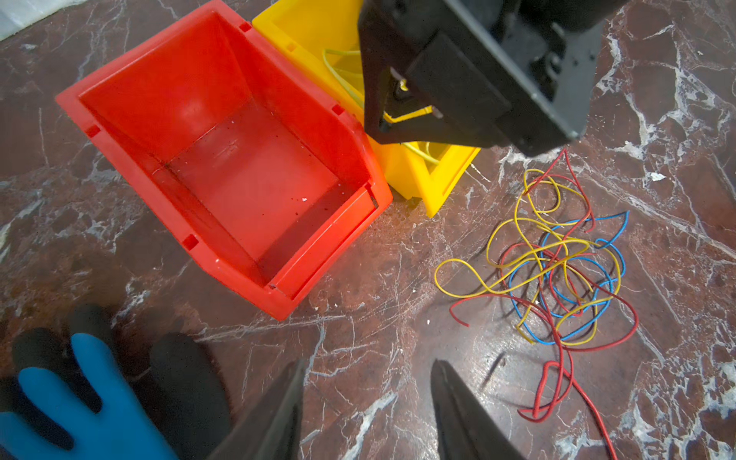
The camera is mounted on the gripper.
Do your fingertips sit right of the red bin at (243, 155)? Yes or no?
Answer:
Yes
Should the robot move its gripper left or right to get away from the yellow bin at (305, 27)?
Answer:
right
Quick one: down or up in the image to get the gripper clear of the red bin at (243, 155)?
Answer:
down
